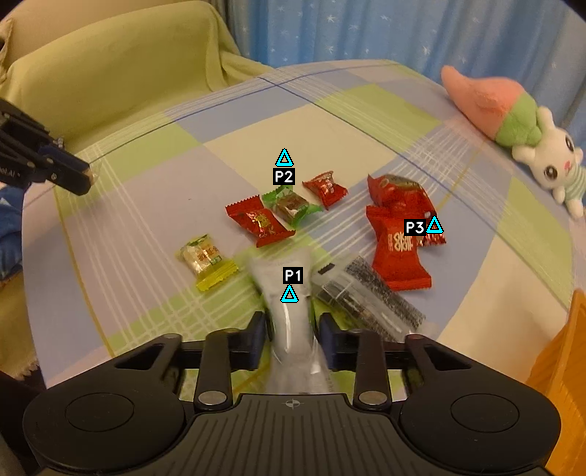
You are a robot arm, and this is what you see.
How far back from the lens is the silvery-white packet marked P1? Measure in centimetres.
14.8 centimetres

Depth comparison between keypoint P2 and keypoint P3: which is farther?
keypoint P2

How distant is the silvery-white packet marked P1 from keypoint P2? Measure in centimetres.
17.3 centimetres

